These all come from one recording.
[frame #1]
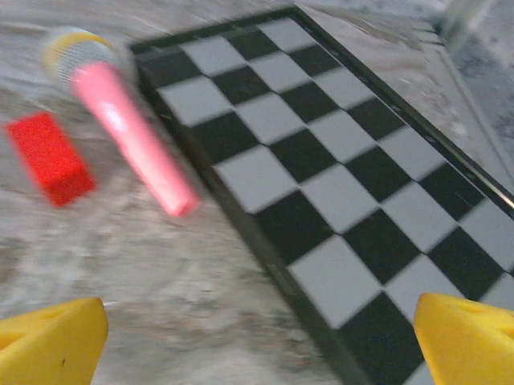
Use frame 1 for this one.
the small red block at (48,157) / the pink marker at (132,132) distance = 5.5 centimeters
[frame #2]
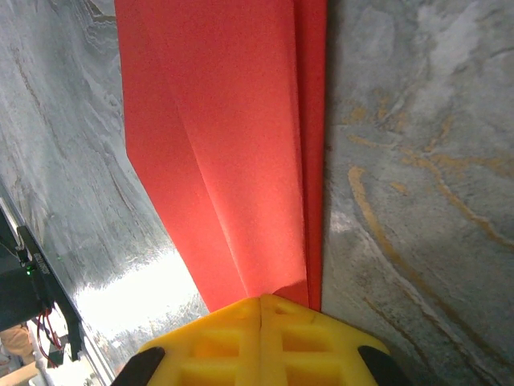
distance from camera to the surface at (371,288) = 6.9 centimeters
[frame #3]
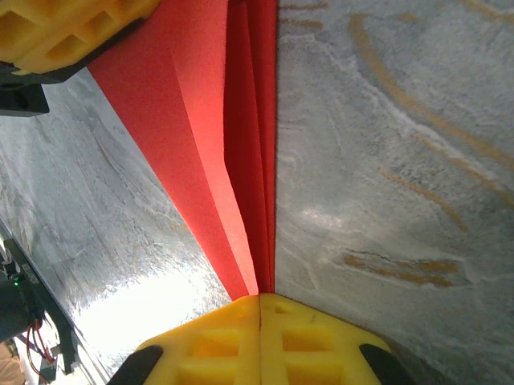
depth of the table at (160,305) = 14.6 centimeters
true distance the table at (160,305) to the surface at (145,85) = 9.7 centimeters
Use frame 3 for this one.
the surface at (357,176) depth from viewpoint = 6.6 centimeters
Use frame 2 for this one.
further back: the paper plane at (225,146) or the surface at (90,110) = The surface at (90,110)
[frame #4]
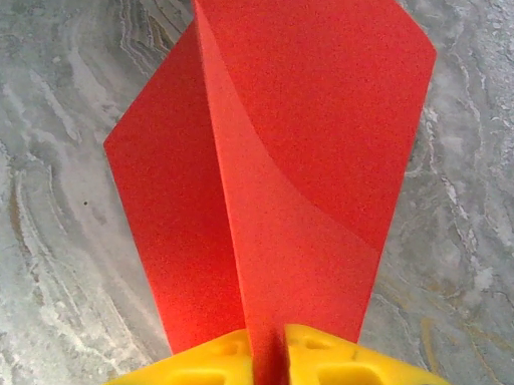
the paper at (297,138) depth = 12.9 centimeters
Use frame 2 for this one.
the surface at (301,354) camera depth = 6.1 centimeters
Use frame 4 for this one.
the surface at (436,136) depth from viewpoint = 15.1 centimeters
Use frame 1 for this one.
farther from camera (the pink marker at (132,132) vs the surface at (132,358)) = The pink marker at (132,132)
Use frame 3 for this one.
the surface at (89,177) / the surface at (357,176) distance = 15.5 centimeters
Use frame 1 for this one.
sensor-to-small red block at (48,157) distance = 20.2 centimeters
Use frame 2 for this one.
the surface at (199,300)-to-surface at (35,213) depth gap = 22.1 centimeters
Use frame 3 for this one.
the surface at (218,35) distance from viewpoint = 8.0 centimeters
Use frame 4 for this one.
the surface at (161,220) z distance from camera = 12.0 centimeters
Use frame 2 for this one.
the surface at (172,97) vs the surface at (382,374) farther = The surface at (172,97)
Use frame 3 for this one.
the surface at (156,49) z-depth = 10.0 centimeters
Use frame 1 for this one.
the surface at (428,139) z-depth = 25.1 centimeters
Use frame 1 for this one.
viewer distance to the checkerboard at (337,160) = 22.4 centimeters
